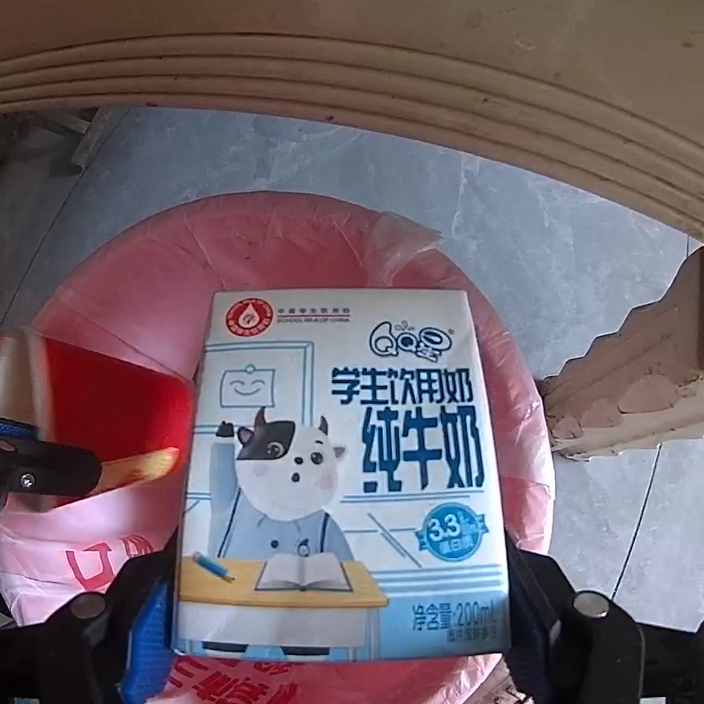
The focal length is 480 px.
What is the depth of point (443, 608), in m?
0.078
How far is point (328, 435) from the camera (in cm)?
9.5
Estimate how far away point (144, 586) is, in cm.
7.9
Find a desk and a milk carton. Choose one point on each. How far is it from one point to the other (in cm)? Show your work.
Desk: at (424, 20), depth: about 7.4 cm
Milk carton: at (346, 481), depth: about 9.1 cm
Difference across the image: about 9.2 cm
Depth difference = 9.1 - 7.4 = 1.7 cm
Straight-line distance = sqrt(difference across the image^2 + depth difference^2) = sqrt(9.2^2 + 1.7^2) = 9.4 cm
